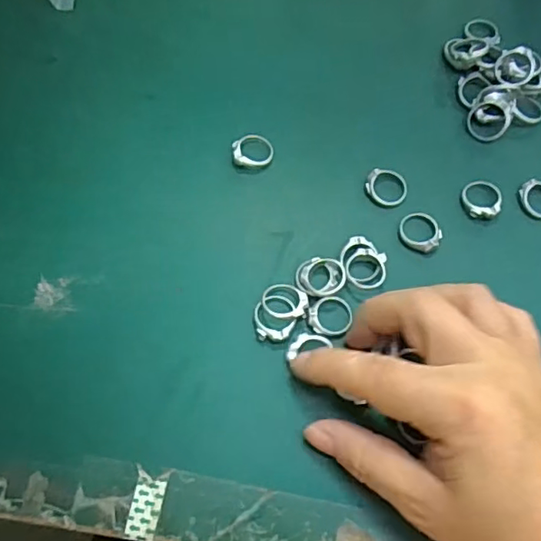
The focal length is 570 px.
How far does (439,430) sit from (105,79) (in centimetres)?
25.1

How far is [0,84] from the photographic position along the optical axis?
0.315 meters

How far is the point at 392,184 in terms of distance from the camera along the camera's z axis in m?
0.298

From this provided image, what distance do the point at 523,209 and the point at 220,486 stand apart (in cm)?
20.4

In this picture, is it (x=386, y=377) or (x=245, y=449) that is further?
(x=245, y=449)

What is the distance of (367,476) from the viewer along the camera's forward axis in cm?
22.9

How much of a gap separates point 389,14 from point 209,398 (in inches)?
9.85

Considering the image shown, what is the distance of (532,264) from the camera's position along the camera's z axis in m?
0.289

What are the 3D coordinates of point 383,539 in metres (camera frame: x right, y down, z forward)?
(0.048, 0.113, 0.240)

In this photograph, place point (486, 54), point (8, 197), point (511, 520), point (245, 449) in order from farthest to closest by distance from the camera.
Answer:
1. point (486, 54)
2. point (8, 197)
3. point (245, 449)
4. point (511, 520)

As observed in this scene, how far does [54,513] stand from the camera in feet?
0.791

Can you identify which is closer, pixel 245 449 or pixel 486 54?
pixel 245 449

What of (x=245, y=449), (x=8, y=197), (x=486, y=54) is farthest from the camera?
(x=486, y=54)

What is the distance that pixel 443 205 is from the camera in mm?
295

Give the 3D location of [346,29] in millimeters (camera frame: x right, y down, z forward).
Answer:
(46, -144, 341)

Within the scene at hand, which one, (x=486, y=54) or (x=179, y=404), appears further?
(x=486, y=54)

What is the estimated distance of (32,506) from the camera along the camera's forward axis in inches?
9.49

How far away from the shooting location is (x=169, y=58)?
1.072 feet

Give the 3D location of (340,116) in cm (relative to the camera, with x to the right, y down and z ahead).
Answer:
(3.9, -8.5, 31.6)

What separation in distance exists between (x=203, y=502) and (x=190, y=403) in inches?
1.65

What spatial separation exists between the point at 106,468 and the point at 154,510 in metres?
0.028

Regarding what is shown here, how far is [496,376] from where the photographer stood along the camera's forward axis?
0.699ft

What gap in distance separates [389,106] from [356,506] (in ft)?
0.685
